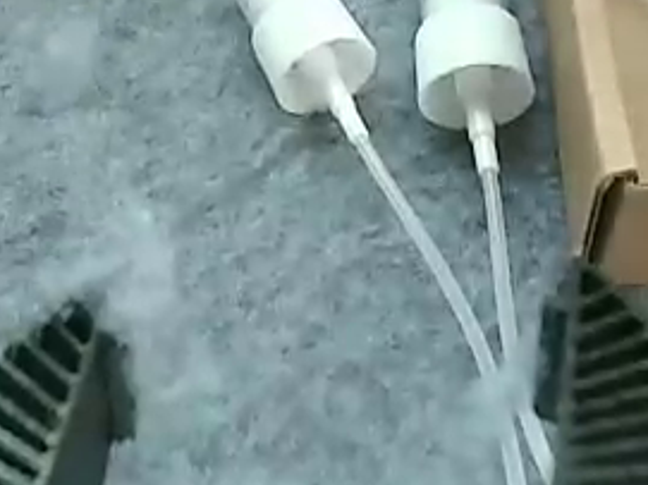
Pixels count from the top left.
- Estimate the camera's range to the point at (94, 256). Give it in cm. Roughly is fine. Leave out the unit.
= 22
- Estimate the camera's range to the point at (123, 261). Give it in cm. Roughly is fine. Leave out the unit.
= 22
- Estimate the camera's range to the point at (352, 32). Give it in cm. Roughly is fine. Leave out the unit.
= 22
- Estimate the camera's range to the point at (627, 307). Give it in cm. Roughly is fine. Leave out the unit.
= 12
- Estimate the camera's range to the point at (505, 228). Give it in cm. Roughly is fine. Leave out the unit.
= 22
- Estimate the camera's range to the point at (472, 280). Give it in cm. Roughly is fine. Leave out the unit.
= 22
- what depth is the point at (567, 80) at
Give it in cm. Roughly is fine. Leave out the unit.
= 21
